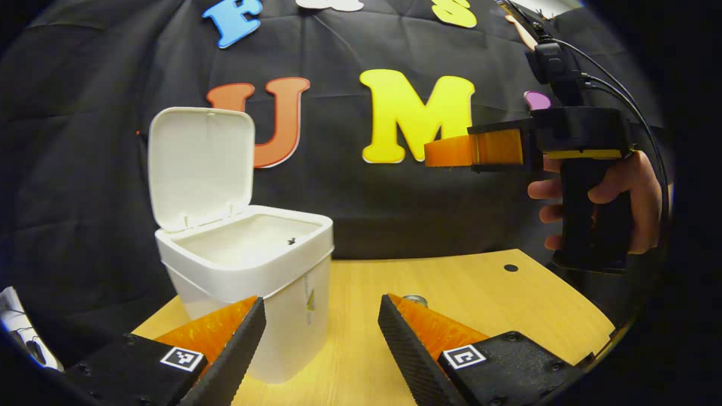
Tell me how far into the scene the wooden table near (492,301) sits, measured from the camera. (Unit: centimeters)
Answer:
About 49.2 cm.
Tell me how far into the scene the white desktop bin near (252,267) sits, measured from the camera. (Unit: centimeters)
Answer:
18.4 cm, roughly.
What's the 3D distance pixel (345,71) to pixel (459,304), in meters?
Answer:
It comes to 0.726 m.
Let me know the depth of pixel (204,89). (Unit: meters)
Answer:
It's roughly 0.541 m from the lens.
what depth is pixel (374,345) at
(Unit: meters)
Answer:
Approximately 0.370 m.
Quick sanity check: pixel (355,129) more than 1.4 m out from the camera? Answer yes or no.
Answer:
No
